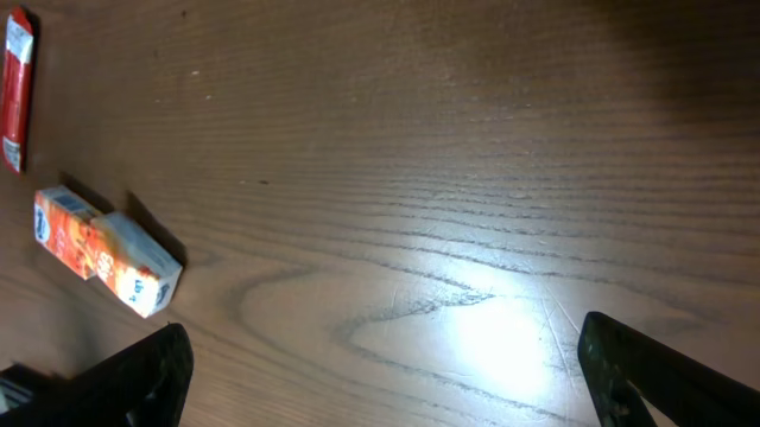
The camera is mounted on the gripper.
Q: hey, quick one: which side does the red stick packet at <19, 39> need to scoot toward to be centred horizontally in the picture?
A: right
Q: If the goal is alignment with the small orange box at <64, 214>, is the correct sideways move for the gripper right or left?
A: left
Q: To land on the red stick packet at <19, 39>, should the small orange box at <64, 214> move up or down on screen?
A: up
